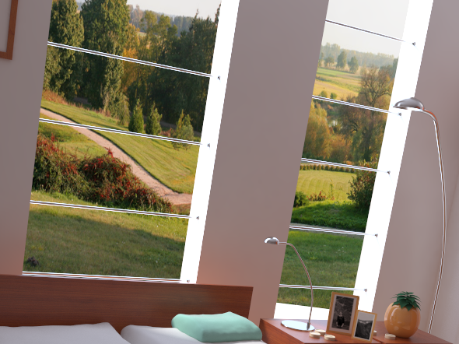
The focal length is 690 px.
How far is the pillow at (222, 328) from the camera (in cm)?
308.0
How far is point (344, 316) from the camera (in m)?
3.263
